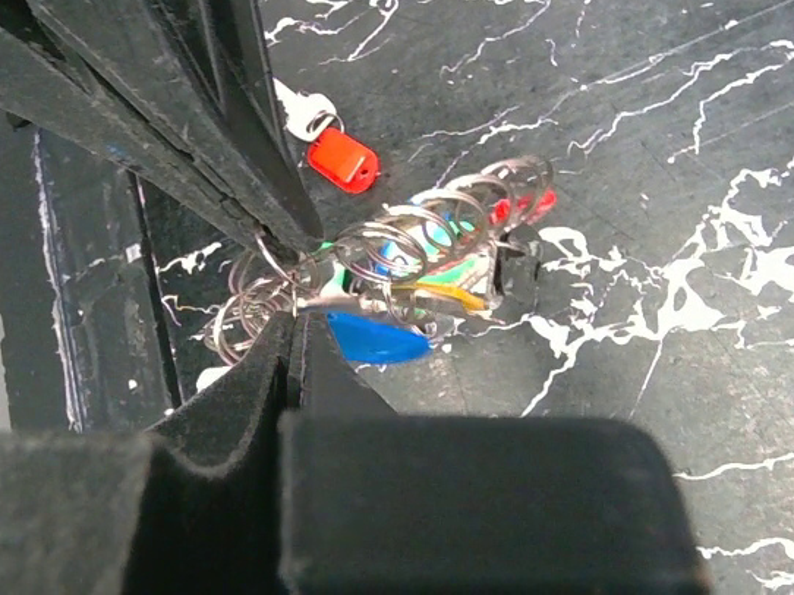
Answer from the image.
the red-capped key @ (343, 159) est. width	22 millimetres
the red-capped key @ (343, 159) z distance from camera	306 millimetres
